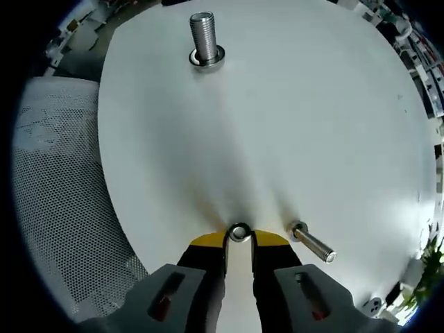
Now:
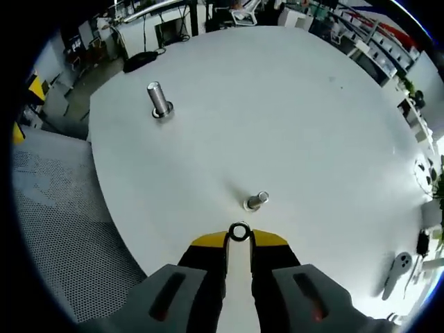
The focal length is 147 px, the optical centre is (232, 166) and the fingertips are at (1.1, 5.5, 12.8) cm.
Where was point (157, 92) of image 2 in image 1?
[206, 27]
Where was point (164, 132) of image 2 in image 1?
[202, 90]
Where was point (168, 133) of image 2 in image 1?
[208, 92]
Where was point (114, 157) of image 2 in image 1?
[124, 111]
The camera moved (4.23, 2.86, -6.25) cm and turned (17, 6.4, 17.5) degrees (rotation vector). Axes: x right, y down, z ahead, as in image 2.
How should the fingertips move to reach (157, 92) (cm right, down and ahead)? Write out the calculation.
In image 1: (206, 27)
Lens distortion: too large to triangulate
Estimated depth ≈ 16.1 cm
Right of the camera ≈ -10.0 cm
Down from the camera ≈ -9.9 cm
From the fingertips = (right, down, depth) - fingertips = (-10.0, -9.9, 16.1) - (1.1, 5.5, 12.8) = (-11.1, -15.4, 3.3) cm
If I closed now, would that point be between the fingertips? no
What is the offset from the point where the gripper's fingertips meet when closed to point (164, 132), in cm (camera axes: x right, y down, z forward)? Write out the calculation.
In image 1: (202, 90)
Lens distortion: too large to triangulate
Estimated depth ≈ 20.4 cm
Right of the camera ≈ -10.3 cm
Down from the camera ≈ -5.2 cm
From the fingertips = (right, down, depth) - fingertips = (-10.3, -5.2, 20.4) - (1.1, 5.5, 12.8) = (-11.4, -10.7, 7.6) cm
If I closed now, would that point be between the fingertips? no
